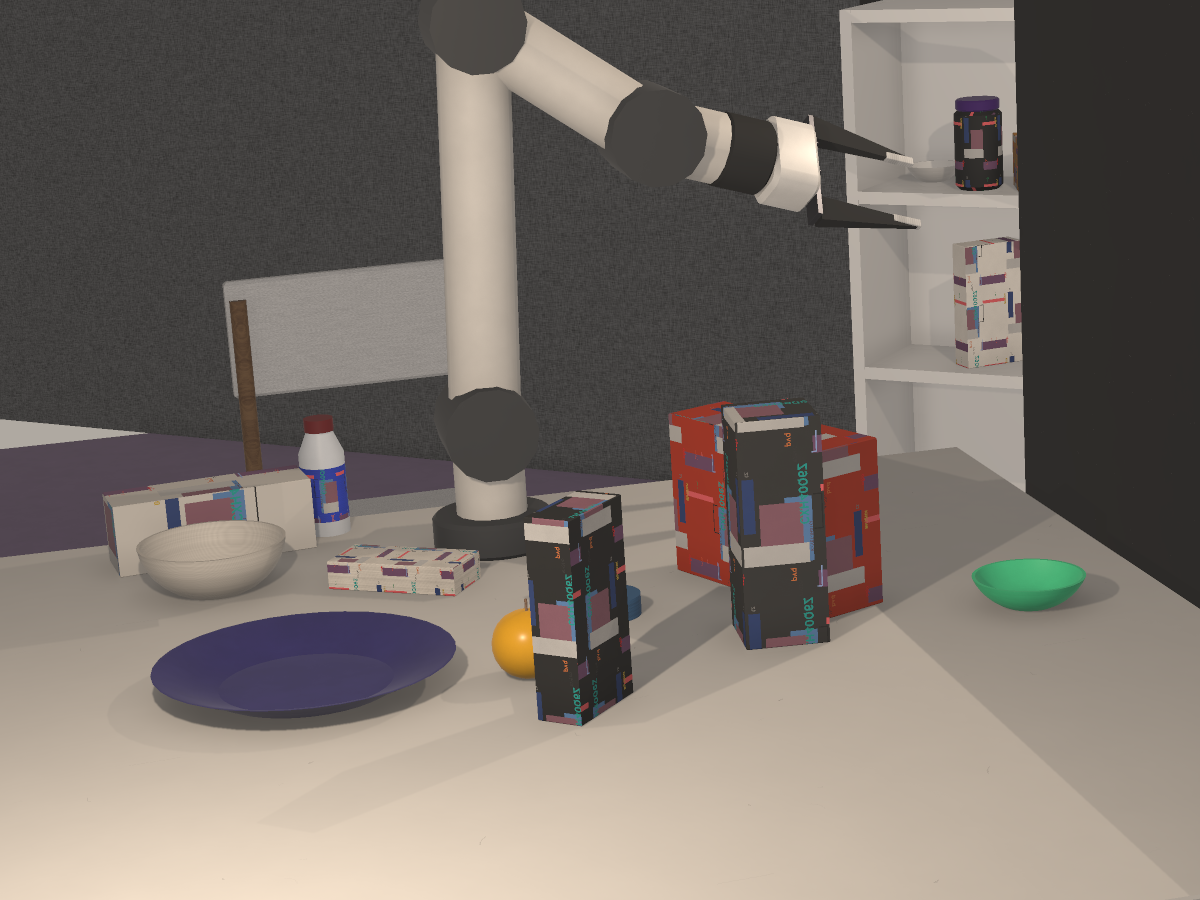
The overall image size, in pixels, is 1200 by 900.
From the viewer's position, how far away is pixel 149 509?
2515mm

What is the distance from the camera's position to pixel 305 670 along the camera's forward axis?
7.208 ft

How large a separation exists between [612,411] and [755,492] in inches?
156.43

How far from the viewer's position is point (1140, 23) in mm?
2406

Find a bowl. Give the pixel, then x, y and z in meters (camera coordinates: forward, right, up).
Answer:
(212, 544), at (2.510, -0.377, -0.092)

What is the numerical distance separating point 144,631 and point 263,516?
245mm

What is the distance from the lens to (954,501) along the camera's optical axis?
8.519 ft

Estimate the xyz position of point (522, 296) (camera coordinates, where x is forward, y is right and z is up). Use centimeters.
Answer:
(617.9, -18.6, 36.8)

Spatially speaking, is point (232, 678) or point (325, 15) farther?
point (325, 15)

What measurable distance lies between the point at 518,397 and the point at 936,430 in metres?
1.44

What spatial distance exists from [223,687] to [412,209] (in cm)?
419.7

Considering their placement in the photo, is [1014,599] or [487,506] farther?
[487,506]

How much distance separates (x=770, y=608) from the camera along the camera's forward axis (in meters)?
2.18

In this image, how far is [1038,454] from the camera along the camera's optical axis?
9.178ft

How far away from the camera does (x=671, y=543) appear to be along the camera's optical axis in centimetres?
251.5

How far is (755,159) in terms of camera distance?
8.010 feet

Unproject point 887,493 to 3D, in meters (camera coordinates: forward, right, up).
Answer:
(2.642, 0.295, -0.045)

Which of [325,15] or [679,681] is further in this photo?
[325,15]
